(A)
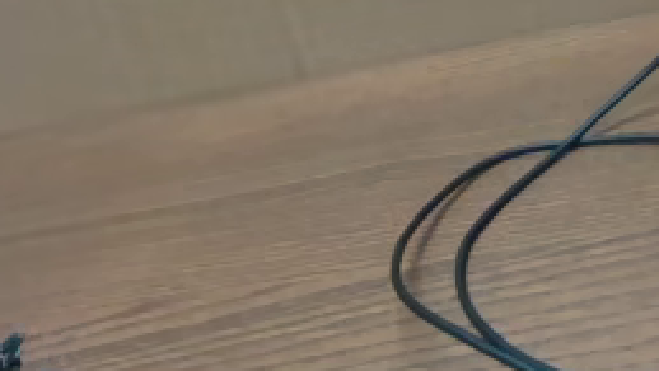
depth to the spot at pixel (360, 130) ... 55.7 cm
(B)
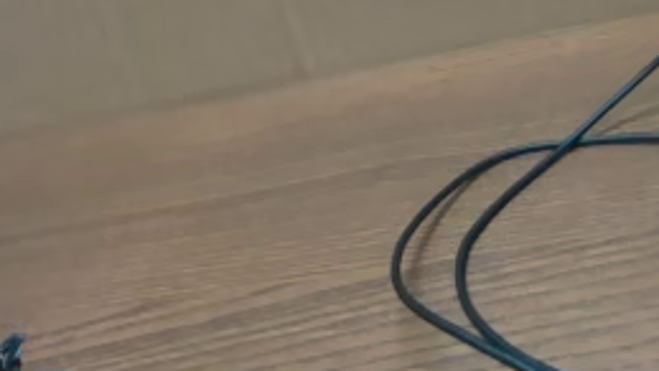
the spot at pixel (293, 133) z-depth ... 58.6 cm
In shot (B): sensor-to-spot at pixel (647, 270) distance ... 36.3 cm
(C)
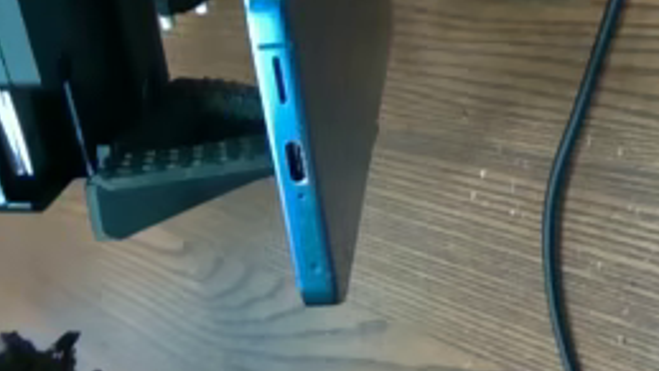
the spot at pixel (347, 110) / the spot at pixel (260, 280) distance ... 29.8 cm
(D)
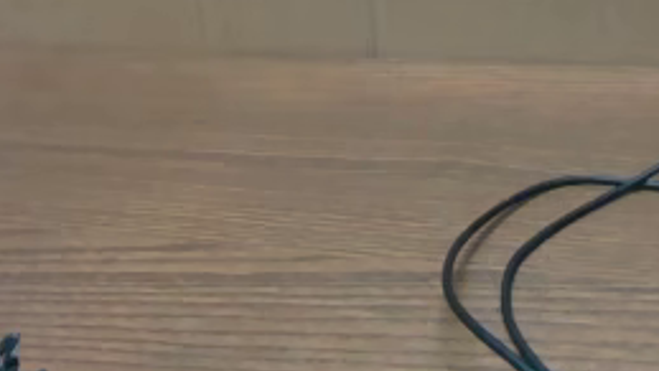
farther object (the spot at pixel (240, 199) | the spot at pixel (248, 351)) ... the spot at pixel (240, 199)
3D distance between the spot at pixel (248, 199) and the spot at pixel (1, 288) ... 13.5 cm
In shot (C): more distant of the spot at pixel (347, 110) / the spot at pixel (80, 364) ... the spot at pixel (80, 364)
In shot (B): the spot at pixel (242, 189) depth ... 53.9 cm
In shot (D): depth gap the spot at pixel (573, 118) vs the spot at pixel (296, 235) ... 7.7 cm
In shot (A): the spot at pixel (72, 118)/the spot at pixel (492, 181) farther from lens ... the spot at pixel (72, 118)
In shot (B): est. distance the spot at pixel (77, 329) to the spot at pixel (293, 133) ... 19.8 cm
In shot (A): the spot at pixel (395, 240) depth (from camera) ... 44.2 cm
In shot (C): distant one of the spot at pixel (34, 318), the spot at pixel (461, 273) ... the spot at pixel (34, 318)
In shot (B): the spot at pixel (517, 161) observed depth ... 46.8 cm
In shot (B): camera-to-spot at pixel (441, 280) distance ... 40.3 cm
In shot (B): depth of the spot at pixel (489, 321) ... 37.0 cm
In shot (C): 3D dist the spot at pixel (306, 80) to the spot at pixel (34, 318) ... 69.4 cm
